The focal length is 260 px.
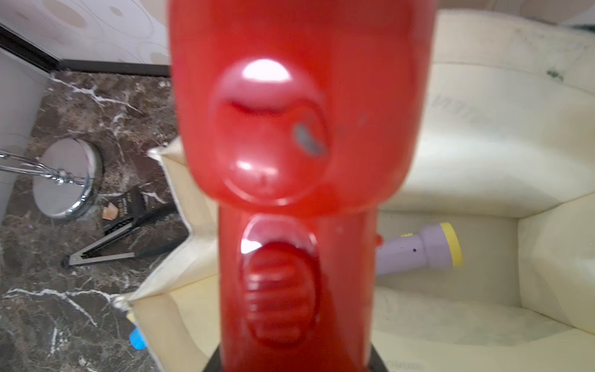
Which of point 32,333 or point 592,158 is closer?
point 592,158

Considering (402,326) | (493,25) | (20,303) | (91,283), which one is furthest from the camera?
(20,303)

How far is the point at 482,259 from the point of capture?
0.298 metres

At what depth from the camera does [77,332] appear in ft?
1.400

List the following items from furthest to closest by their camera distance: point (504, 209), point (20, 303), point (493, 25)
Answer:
point (20, 303) > point (504, 209) > point (493, 25)

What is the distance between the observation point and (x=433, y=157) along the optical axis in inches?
9.95

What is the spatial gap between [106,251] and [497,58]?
21.65 inches

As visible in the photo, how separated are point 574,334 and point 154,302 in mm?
310

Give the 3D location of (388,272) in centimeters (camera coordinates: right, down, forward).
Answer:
(10.3, 9.2, 29.8)

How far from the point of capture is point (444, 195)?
0.291m

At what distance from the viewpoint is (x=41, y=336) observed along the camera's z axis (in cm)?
44.4

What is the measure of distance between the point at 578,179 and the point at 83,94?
0.737 metres

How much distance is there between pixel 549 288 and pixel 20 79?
93.4 centimetres

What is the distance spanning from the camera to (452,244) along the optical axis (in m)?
0.276

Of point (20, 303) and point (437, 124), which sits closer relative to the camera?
point (437, 124)

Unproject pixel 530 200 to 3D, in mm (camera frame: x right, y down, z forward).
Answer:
(223, 13, 253)

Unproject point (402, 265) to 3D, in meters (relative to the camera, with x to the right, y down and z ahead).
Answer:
(0.117, 0.083, 0.292)

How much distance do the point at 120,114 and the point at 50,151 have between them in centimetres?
14.6

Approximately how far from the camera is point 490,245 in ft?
0.982

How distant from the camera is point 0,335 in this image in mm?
465

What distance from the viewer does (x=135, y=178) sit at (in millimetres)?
455

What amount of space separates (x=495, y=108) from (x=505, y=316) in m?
0.203
